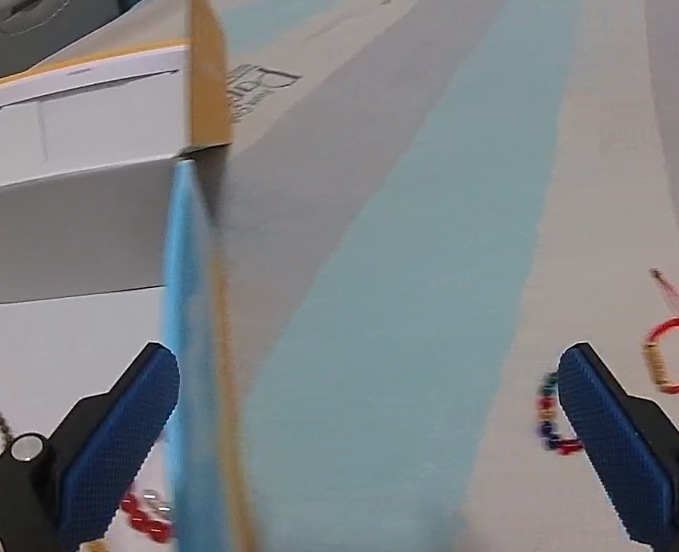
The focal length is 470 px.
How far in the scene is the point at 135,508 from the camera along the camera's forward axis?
0.805 feet

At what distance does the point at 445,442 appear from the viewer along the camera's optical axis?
270 mm

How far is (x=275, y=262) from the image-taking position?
14.36 inches

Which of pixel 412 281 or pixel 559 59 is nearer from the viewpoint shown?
pixel 412 281

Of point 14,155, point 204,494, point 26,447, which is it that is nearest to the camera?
point 26,447

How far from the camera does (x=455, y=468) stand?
0.260m

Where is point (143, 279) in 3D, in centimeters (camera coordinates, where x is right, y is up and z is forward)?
(-14.9, -0.5, 33.8)

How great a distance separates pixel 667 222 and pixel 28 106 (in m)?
0.700

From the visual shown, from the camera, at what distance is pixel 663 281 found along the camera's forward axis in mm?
335

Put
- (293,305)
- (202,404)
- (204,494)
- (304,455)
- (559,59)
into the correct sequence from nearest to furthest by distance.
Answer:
1. (204,494)
2. (202,404)
3. (304,455)
4. (293,305)
5. (559,59)

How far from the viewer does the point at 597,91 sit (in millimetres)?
549

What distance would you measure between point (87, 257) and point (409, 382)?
24.3cm

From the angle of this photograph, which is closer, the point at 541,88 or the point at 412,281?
the point at 412,281

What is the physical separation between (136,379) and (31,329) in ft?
1.019

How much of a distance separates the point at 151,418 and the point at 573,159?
486 mm

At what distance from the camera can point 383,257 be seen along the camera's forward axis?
1.204ft

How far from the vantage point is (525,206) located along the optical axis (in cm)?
40.5

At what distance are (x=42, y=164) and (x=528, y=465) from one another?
0.546 m

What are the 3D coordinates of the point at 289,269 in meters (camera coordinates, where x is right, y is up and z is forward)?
(-0.038, 0.005, 0.361)

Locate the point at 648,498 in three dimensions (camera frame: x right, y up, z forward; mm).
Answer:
(52, -41, 62)

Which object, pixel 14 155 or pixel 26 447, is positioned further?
pixel 14 155

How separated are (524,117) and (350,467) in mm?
437

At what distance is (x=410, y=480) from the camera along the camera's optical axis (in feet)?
0.847
